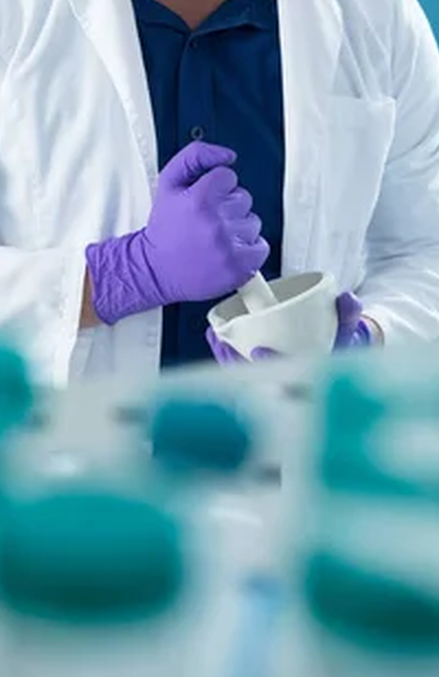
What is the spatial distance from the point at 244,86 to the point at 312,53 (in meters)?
0.07

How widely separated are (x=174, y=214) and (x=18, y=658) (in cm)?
78

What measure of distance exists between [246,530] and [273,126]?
36.1 inches

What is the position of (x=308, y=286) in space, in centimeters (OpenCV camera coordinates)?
(7, -4, 116)

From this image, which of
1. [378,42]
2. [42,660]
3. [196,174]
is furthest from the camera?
[378,42]

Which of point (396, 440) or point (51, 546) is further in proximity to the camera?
point (396, 440)

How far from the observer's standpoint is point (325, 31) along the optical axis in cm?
140

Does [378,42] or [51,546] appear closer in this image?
[51,546]

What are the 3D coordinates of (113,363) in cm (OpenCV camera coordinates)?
(-9, 2, 131)

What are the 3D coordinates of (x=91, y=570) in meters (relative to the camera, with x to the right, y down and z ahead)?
(-0.04, 0.07, 0.46)

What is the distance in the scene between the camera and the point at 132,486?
1.67 feet

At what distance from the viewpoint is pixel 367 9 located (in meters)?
1.44

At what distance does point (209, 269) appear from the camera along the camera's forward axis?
45.9 inches

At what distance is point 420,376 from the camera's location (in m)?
0.61

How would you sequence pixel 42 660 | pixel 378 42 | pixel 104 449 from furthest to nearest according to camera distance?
pixel 378 42, pixel 104 449, pixel 42 660

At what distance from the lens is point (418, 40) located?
1.47 metres

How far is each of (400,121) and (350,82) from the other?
80 millimetres

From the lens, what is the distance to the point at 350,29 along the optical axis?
143 cm

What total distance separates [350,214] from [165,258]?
284 millimetres

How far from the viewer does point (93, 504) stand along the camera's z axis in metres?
0.49

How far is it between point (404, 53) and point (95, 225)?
1.17 ft

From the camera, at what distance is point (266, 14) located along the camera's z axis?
1.40 m
